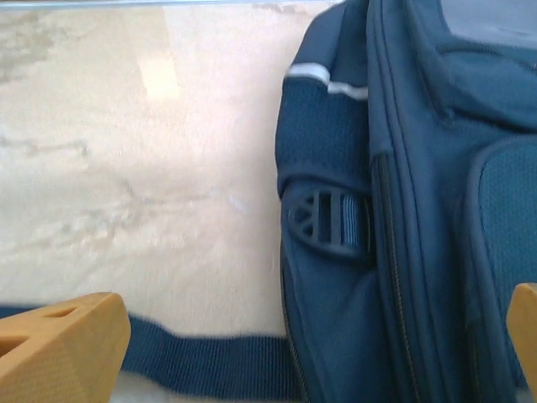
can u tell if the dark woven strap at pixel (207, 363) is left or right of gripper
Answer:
Left.
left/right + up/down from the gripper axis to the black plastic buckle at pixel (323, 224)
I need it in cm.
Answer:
Right by 0.4 cm and down by 2.3 cm.
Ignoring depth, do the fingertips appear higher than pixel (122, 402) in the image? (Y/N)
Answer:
Y.
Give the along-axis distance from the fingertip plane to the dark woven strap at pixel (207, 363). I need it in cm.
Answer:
Approx. 3.2 cm.
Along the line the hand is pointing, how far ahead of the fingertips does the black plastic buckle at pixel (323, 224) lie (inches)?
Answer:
Approx. 2.6 in.
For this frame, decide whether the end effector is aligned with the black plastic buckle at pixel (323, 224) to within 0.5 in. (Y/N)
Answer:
N.
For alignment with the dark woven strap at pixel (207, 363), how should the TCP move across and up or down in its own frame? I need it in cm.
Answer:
Left by 4.2 cm and down by 6.5 cm.
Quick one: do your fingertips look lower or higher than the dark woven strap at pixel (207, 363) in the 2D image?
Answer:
Higher.
